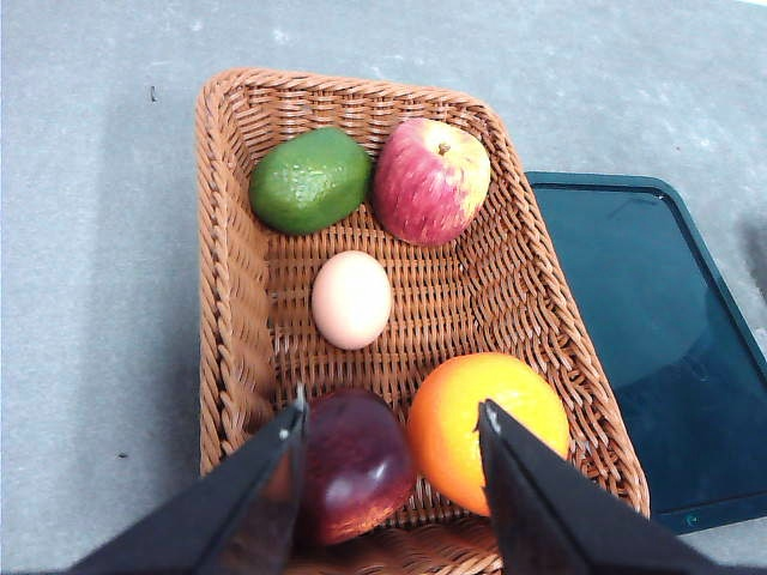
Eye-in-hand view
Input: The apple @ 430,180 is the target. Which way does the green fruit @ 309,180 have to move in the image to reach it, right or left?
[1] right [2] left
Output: 1
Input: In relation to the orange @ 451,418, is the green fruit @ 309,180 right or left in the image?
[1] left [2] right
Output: 1
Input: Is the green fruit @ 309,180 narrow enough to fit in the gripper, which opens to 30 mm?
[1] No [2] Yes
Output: 1
